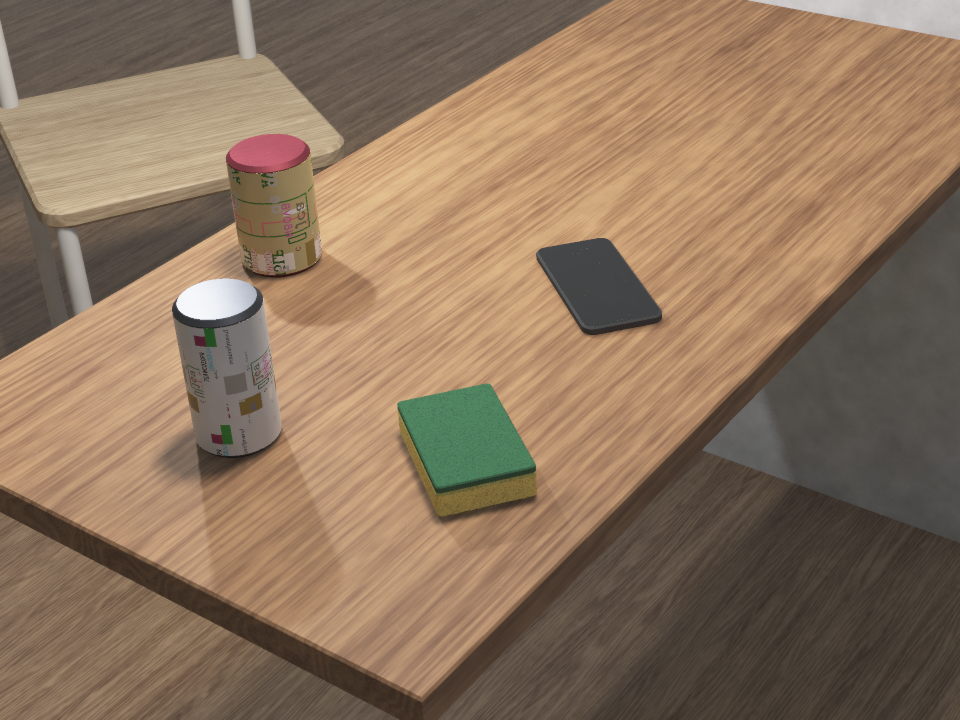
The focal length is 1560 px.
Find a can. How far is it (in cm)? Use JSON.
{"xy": [227, 367], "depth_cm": 112.2}
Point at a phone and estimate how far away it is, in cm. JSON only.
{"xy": [598, 286], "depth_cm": 134.0}
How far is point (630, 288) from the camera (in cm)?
133.5
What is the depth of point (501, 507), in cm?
110.5
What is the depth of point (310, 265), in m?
1.402
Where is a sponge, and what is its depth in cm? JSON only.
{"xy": [466, 449], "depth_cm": 111.8}
